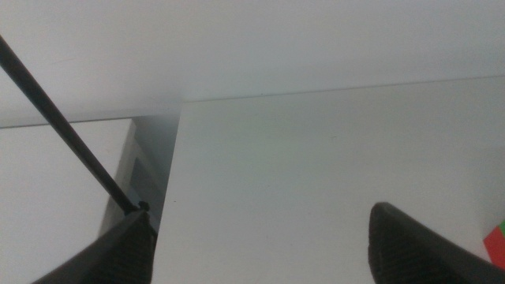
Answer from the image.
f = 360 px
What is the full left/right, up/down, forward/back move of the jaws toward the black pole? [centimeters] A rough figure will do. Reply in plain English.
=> Estimate: 24 cm to the left, 2 cm up and 25 cm forward.
